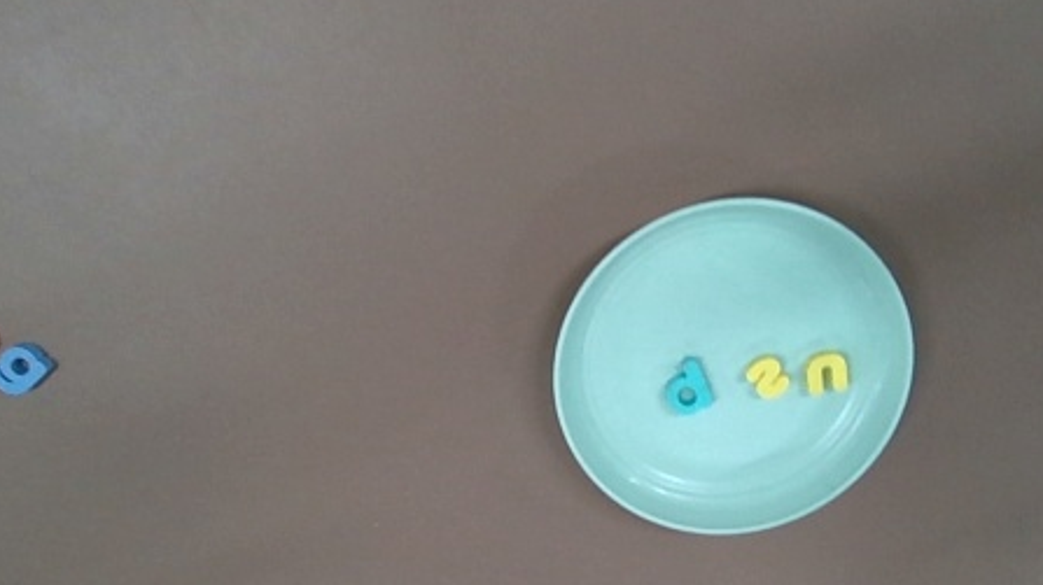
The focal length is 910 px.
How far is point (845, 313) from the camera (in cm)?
50.5
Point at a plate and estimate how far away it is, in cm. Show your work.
Location: (733, 278)
Opposite edges: (554, 367), (913, 367)
Size in the image = 913 - 554 = 359 px
True size ~ 19.8 cm
Depth = focal length * true size / size in the image = 910 * 19.8 / 359 = 50.2 cm
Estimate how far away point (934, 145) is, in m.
0.47
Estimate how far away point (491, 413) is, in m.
0.54
